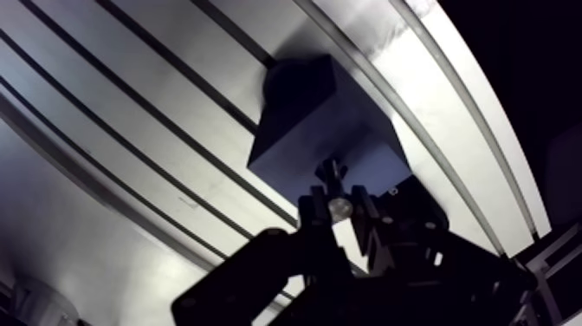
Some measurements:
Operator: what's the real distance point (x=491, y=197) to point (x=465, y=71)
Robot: 14.5 cm
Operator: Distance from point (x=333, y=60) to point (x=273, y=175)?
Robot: 9.0 cm
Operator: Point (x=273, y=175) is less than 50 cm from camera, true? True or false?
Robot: true
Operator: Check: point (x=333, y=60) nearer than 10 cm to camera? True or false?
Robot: false
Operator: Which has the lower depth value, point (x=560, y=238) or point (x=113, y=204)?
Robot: point (x=113, y=204)
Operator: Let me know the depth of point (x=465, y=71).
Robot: 22.2 cm
